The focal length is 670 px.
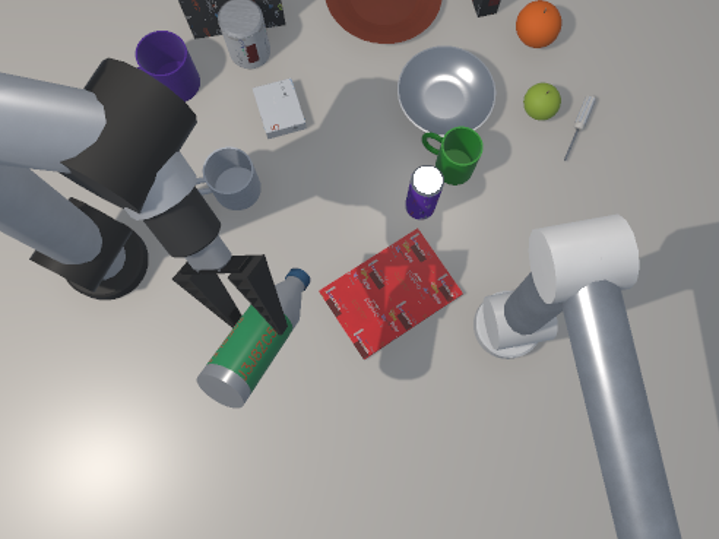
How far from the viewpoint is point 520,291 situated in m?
0.89

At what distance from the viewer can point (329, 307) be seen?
113.8 cm

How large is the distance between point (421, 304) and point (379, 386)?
0.504ft

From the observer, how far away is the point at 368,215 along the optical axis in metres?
1.17

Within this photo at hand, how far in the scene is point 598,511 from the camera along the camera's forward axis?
1066mm

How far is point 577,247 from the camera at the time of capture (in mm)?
691

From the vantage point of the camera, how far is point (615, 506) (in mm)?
704

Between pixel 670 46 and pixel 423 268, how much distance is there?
65.3 cm

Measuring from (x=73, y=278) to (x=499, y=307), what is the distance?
623 millimetres

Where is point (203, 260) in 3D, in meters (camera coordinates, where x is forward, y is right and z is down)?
(0.727, -0.164, -0.009)

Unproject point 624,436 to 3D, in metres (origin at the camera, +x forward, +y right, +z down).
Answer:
(0.689, 0.280, 0.176)

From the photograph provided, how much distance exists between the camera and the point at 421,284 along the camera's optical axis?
44.67 inches

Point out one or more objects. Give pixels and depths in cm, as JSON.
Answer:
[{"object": "mug", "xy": [459, 151], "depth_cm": 119.6}, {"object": "book", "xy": [390, 292], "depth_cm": 113.1}]

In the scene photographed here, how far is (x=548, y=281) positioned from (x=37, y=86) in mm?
519

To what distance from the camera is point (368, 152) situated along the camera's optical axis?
1.20 m
